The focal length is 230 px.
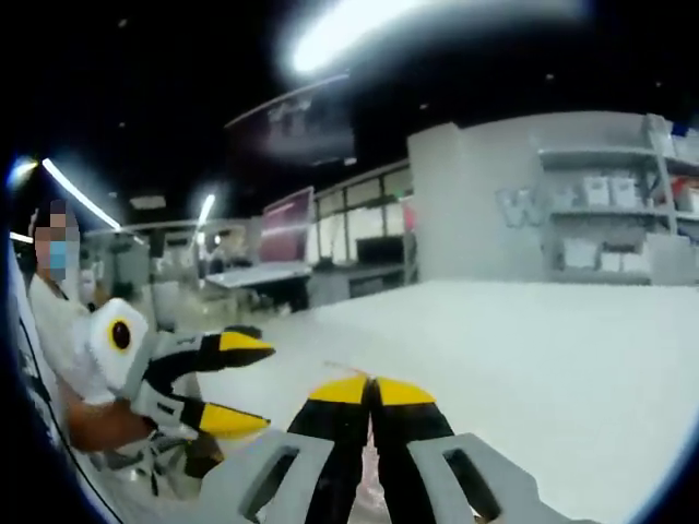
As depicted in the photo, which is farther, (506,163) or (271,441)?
(506,163)

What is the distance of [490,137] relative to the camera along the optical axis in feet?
7.401

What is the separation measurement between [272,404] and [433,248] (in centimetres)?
285.4

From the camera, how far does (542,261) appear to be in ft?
6.780

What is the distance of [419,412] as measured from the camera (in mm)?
76

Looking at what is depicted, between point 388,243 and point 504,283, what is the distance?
237.2 cm

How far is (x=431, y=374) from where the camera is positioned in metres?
0.290

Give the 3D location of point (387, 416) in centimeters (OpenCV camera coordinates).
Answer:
(0.8, 5.5, 7.5)

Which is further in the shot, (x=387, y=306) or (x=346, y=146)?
(x=387, y=306)

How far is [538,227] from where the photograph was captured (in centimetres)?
208.1

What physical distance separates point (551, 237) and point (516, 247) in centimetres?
46.7

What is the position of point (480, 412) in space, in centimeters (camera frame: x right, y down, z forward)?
(12.3, 15.2, 19.2)

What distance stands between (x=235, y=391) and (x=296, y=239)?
19.87 inches

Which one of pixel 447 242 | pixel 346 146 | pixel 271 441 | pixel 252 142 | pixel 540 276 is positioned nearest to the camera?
pixel 271 441

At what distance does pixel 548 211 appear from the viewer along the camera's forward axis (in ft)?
5.336

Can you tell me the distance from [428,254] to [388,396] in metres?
2.943

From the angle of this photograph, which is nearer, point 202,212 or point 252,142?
point 252,142

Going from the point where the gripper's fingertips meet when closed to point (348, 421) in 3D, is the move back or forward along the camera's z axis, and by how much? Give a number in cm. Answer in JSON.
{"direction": "back", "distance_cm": 5.8}

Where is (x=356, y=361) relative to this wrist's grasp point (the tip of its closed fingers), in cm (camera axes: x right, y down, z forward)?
(-2.5, 9.1, 22.2)

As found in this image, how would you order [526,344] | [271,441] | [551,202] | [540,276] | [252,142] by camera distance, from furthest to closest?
[540,276], [551,202], [252,142], [526,344], [271,441]

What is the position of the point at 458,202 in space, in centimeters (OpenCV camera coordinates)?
(116.5, -85.4, 264.7)

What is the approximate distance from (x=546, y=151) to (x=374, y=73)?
1.912 meters

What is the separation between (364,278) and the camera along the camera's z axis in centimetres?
247.7

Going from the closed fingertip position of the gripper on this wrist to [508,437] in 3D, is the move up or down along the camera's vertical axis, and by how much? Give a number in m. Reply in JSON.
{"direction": "down", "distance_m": 0.100}

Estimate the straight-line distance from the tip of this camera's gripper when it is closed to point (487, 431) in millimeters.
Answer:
149

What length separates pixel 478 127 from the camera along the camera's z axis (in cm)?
231.9

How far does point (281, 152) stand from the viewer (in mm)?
656
